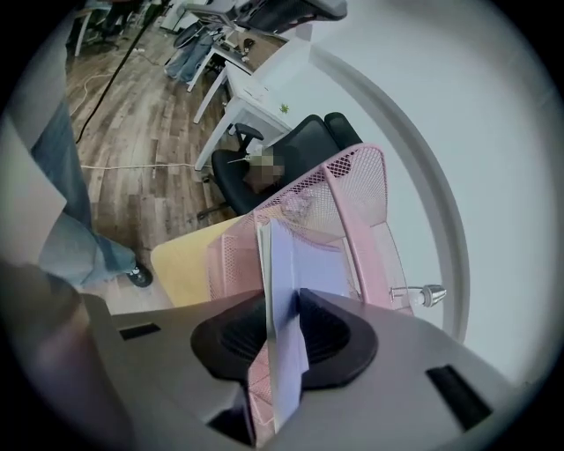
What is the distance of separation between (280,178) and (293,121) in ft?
2.11

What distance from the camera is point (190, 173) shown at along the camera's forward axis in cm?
100.7

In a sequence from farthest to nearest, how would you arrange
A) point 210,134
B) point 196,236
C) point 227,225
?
point 210,134, point 227,225, point 196,236

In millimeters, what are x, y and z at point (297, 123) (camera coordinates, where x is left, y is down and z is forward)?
(-139, -949, 1081)

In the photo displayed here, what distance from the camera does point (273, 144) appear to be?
989 mm

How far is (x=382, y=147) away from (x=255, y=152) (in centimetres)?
91.4

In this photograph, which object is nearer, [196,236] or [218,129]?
[196,236]

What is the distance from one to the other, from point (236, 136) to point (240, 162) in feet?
3.96

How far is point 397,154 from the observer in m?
0.68

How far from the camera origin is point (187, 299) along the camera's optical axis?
0.567 feet

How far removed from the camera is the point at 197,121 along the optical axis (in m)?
1.19

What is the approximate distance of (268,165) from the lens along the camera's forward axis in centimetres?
74.2

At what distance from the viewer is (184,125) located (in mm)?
1065

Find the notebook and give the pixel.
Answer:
[284, 283]

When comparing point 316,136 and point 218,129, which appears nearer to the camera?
point 218,129

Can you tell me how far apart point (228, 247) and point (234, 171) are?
0.75 metres

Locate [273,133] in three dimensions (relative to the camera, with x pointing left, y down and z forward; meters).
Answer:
(0.088, -0.872, 1.137)

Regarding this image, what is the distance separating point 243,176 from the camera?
829mm
